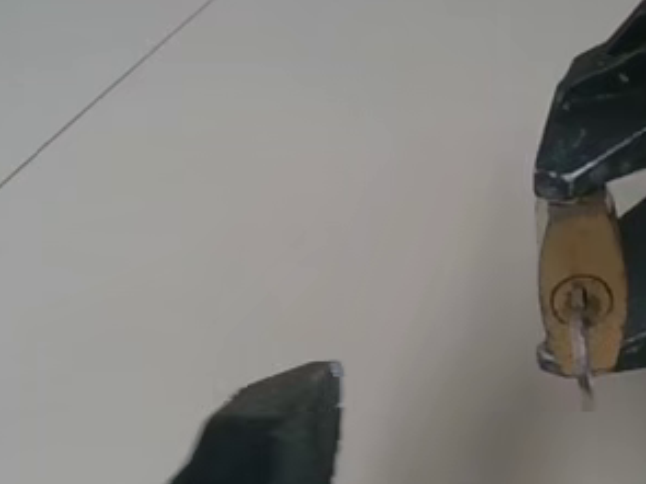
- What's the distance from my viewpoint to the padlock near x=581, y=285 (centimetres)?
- About 11.0 cm.
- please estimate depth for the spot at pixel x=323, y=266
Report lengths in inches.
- About 12.4 in.
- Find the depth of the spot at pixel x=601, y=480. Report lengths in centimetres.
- About 23.0 cm.
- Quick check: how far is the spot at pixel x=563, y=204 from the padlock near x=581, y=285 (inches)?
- About 0.4 in.
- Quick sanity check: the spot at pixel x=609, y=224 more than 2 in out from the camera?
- Yes.
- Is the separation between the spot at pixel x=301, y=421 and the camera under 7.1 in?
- Yes.
